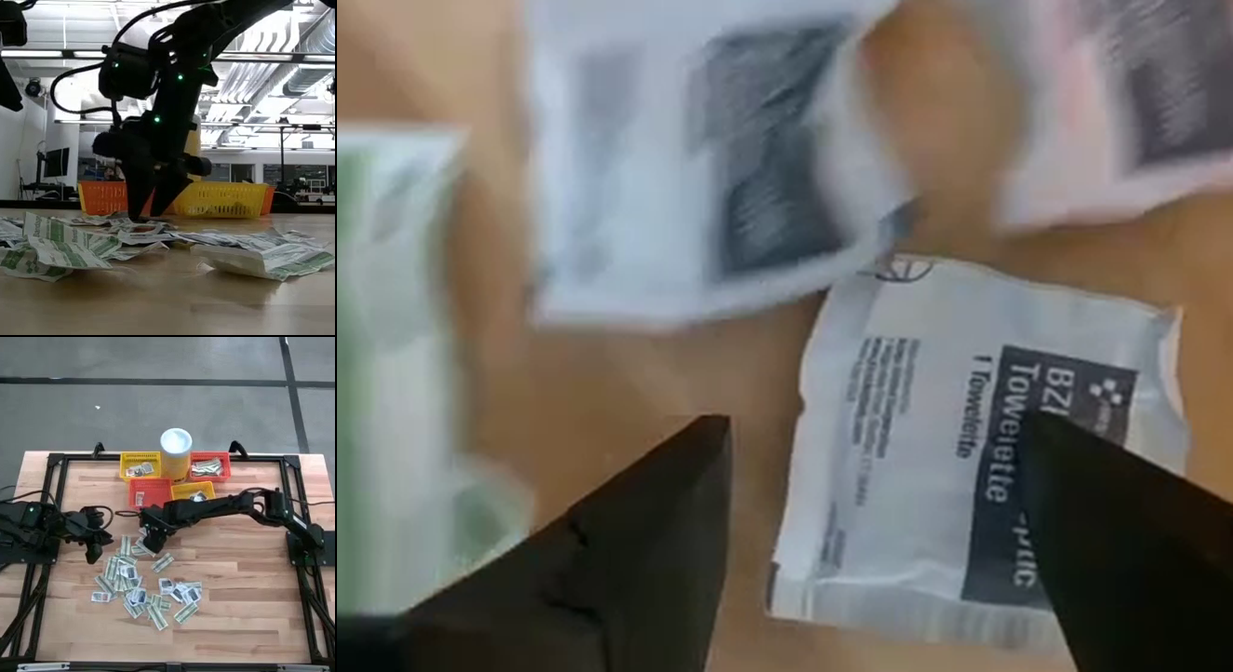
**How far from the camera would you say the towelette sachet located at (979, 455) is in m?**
0.101 meters

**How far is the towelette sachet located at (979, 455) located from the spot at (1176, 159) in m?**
0.045 meters

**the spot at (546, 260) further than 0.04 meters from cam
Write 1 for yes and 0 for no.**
1

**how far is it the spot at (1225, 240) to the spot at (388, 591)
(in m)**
0.120 meters

